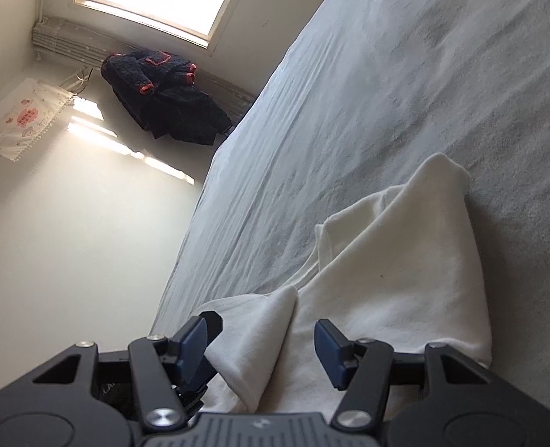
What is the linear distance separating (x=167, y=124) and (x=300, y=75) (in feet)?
6.402

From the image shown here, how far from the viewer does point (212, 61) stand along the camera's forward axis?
7.951 ft

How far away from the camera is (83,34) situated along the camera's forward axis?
2.163 m

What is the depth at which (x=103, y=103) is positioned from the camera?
2447mm

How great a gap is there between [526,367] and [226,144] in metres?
1.748

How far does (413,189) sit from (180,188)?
97.33 inches

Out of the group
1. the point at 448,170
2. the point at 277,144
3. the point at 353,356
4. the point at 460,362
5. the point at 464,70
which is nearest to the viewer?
the point at 460,362

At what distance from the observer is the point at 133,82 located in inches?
86.11

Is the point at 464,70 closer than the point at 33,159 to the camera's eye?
Yes

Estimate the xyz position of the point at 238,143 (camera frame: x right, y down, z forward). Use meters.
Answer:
(-0.148, -0.326, 1.293)

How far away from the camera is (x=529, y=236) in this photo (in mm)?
101

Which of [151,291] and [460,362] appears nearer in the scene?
[460,362]

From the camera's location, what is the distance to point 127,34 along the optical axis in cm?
225.0

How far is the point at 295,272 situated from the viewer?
0.979 feet

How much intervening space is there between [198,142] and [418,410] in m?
2.580

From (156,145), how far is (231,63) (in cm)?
91.9

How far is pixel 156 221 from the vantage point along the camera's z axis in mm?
2232

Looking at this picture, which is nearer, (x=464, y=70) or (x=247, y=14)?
(x=464, y=70)

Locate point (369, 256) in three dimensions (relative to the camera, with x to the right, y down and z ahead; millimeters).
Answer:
(51, 17, 171)

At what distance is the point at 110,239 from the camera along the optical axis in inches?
78.97

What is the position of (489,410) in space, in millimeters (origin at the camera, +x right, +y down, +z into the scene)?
(46, 38, 49)

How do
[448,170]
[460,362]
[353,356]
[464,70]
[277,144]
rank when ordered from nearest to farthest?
1. [460,362]
2. [353,356]
3. [448,170]
4. [464,70]
5. [277,144]

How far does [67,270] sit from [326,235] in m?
2.058
